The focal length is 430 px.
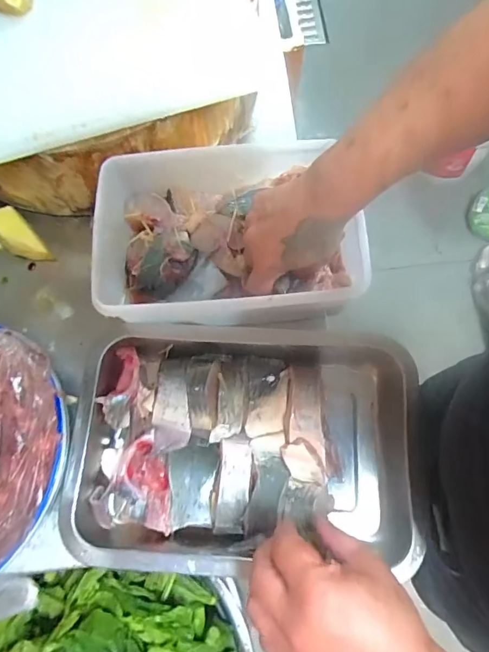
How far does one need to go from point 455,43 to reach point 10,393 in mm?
443

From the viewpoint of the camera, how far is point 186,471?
40.1cm

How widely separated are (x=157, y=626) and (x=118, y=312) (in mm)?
407

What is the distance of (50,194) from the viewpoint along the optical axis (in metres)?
0.465

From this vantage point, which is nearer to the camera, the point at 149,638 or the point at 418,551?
the point at 418,551

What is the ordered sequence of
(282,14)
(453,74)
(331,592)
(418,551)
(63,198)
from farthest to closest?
1. (282,14)
2. (63,198)
3. (418,551)
4. (453,74)
5. (331,592)

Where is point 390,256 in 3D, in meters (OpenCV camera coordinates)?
(0.450, -0.214, 1.283)

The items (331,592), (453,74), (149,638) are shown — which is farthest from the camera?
(149,638)

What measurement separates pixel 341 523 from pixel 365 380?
0.137 meters

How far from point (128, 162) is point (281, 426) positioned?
0.302 meters

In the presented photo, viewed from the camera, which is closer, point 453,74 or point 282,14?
point 453,74

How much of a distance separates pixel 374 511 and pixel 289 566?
0.140 meters

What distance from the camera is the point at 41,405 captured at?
379mm

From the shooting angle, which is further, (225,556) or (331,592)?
(225,556)

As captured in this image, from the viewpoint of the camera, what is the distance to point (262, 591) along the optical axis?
0.300 meters

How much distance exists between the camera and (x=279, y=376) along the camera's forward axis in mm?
427

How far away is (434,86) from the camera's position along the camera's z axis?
0.300 metres

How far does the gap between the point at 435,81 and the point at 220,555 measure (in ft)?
1.334

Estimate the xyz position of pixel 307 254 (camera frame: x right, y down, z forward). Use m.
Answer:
(0.058, -0.067, 0.389)

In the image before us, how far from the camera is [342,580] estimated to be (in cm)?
27.5

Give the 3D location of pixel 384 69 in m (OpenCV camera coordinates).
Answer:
(0.629, -1.150, 1.866)

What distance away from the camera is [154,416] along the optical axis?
420 mm

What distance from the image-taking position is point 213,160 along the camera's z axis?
440mm
